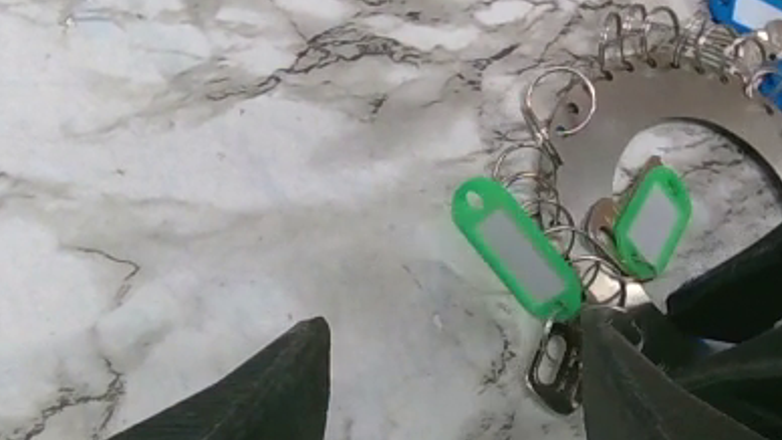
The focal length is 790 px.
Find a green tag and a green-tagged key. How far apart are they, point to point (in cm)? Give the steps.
Green tag: at (652, 221), depth: about 26.2 cm
Green-tagged key: at (490, 218), depth: about 22.6 cm
Difference in the image plane: about 5.3 cm
Depth difference = 26.2 - 22.6 = 3.6 cm
Total distance = sqrt(difference in the image plane^2 + depth difference^2) = sqrt(5.3^2 + 3.6^2) = 6.4 cm
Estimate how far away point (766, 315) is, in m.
0.229
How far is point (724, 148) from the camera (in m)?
0.296
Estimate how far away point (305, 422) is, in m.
0.129
